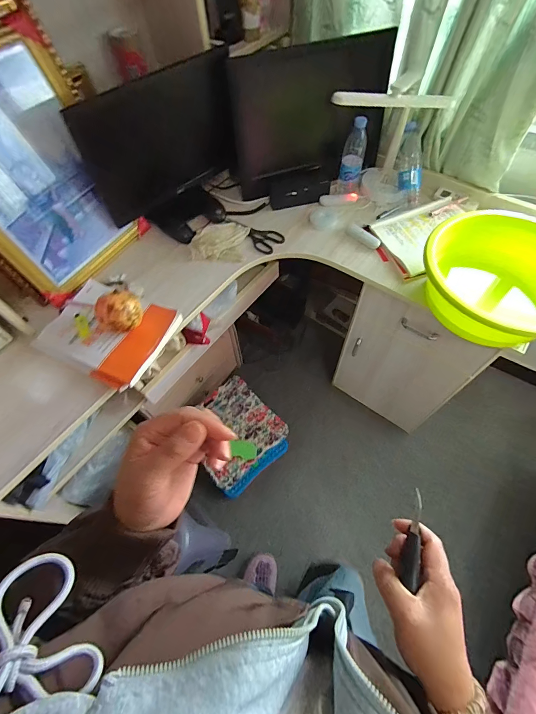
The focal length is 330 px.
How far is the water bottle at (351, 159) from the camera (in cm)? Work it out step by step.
Edges: (361, 115), (345, 193)
Real size ~ 23.7 cm
Size in pixels = sqrt((361 - 345)**2 + (193 - 115)**2) = 80 px
Depth = focal length * real size / size in pixels = 330 * 23.7 / 80 = 97.8 cm
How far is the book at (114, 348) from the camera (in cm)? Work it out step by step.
Edges: (63, 308), (158, 356)
Real size ~ 25.9 cm
Size in pixels = sqrt((158 - 63)**2 + (356 - 308)**2) = 106 px
Depth = focal length * real size / size in pixels = 330 * 25.9 / 106 = 80.6 cm
